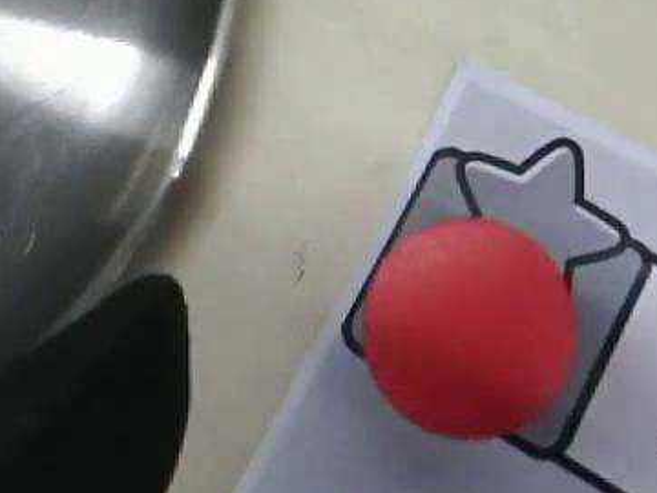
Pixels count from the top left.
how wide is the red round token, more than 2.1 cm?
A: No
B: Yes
B
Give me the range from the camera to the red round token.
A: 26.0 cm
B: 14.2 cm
B
